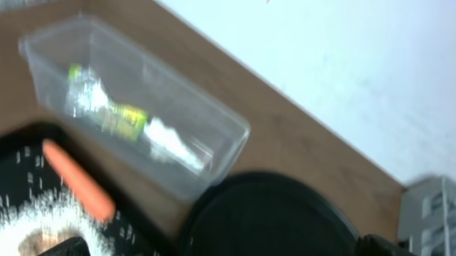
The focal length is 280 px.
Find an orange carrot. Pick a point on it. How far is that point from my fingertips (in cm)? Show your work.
Where the fingertips would meet: pixel (220, 250), depth ~ 9.5 cm
Orange carrot: pixel (98, 204), depth ~ 35.5 cm
Forward = object depth - fingertip depth = 35.5 - 9.5 = 26.0 cm
Right of the fingertips ~ -15.7 cm
Down from the fingertips ~ 3.6 cm
Distance = sqrt(forward**2 + right**2 + down**2) = sqrt(26.0**2 + (-15.7)**2 + 3.6**2) = 30.6 cm
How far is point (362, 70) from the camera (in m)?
0.591
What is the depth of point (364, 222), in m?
0.565
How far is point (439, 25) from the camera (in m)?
0.491
